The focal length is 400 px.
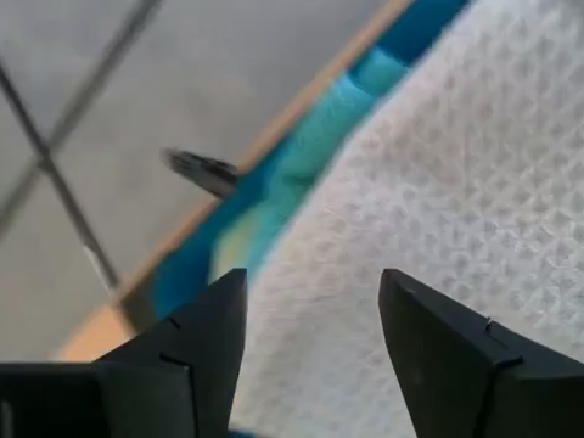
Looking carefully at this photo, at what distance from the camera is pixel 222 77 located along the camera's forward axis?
51.08 inches

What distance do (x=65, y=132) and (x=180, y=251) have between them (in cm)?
174.2

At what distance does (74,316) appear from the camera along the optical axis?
1.560m

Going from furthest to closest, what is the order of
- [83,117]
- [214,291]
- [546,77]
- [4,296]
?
1. [4,296]
2. [83,117]
3. [546,77]
4. [214,291]

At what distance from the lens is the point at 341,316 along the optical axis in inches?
6.09

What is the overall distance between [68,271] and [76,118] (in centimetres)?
63.8

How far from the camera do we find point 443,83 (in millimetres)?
135

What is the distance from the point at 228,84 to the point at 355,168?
1.242m

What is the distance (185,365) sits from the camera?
0.191 feet

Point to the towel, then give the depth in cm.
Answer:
(471,159), 14.1 cm

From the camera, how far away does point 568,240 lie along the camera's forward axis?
13.7 centimetres

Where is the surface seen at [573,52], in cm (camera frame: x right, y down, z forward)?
(8.9, -5.2, 12.7)

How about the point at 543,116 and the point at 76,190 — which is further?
the point at 76,190

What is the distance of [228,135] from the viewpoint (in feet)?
4.203

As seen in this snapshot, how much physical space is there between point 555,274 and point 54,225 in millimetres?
1871

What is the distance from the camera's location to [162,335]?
67 millimetres

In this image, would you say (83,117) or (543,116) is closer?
(543,116)

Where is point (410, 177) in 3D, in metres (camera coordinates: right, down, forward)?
(0.043, -0.015, 0.144)
